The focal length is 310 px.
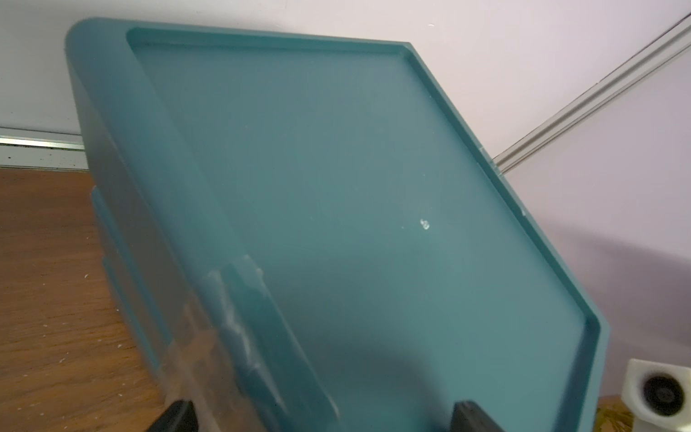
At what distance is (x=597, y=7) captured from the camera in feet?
1.232

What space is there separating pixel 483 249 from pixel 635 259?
1.789ft

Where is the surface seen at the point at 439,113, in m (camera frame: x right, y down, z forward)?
(0.060, -0.061, 0.202)

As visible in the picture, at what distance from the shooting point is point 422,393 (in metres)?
0.104

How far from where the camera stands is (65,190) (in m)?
0.267

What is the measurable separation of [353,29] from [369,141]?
0.195m

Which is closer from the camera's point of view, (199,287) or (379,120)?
(199,287)

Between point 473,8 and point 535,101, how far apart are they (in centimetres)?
25.1

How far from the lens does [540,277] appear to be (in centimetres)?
17.6

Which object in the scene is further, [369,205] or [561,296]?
[561,296]

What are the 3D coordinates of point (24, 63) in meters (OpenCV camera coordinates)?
(-0.244, -0.108, 0.223)

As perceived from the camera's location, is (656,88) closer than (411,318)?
No

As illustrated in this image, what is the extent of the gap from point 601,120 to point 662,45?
0.356 feet

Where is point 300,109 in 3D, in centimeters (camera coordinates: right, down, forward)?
(-1.9, -4.2, 13.1)

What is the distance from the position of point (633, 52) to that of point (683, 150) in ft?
0.526

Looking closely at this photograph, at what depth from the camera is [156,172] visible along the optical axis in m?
0.083

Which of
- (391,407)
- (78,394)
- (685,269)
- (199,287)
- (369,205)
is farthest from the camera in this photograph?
(685,269)

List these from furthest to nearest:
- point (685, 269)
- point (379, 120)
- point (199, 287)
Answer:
point (685, 269) > point (379, 120) > point (199, 287)

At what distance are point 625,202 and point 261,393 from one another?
66.8cm

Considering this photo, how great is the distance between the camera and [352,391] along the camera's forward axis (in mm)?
92

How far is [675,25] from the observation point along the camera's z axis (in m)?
0.460

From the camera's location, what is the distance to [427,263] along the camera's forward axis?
0.134 m

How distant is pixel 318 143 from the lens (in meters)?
0.127
